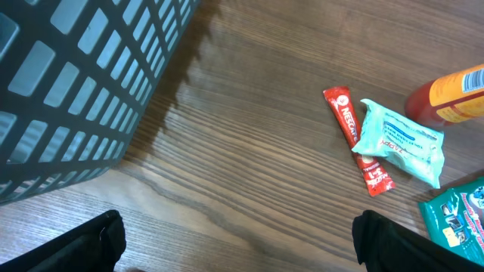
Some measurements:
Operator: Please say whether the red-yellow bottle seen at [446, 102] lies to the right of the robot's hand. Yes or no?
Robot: yes
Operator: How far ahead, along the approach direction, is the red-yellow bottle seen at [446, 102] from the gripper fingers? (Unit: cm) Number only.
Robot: 20
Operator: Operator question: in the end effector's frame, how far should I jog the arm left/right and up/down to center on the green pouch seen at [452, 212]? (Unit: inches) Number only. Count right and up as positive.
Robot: [+11, -6]
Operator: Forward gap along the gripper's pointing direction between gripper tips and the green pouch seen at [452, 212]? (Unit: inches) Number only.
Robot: 7
